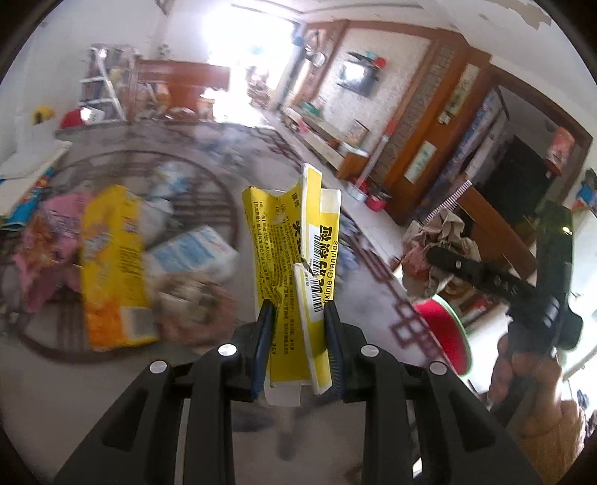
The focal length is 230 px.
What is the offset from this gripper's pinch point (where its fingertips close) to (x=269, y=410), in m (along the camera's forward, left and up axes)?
(0.037, 0.026, -0.106)

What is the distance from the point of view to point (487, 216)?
0.54m

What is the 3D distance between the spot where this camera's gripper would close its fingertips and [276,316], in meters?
0.02

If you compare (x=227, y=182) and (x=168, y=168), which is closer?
(x=168, y=168)

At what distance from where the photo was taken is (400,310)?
31.5cm

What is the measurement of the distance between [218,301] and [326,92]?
4002mm

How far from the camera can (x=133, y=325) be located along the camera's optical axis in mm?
126

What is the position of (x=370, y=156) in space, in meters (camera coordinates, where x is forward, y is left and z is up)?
(2.440, -0.837, 1.115)

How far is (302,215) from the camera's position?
10.8 cm

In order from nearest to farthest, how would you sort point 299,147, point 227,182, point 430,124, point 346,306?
point 346,306, point 227,182, point 430,124, point 299,147

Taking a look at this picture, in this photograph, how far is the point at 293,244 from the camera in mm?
108

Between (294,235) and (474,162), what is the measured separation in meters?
3.19

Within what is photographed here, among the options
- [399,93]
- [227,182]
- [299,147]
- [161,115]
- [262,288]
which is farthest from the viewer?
[299,147]

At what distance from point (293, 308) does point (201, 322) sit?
0.08 meters

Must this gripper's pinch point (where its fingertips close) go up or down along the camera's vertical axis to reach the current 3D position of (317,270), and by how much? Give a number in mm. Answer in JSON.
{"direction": "up", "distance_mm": 26}

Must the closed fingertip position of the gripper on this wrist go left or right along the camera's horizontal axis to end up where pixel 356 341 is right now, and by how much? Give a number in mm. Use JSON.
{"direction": "right", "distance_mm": 23}

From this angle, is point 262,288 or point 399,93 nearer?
point 262,288

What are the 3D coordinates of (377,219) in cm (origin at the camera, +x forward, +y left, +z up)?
(222.1, -79.6, 32.5)

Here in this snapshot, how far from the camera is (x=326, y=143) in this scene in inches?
106.06

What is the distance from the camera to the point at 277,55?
349.6 cm

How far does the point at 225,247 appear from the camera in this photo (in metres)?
0.23

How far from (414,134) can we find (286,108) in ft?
9.01

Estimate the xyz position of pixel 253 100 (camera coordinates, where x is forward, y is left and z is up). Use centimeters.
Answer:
(396.0, 94.3, 315.0)

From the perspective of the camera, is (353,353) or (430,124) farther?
(430,124)

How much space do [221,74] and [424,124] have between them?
2.13 m

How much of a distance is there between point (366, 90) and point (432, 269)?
3.18 metres

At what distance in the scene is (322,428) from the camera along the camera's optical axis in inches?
6.59
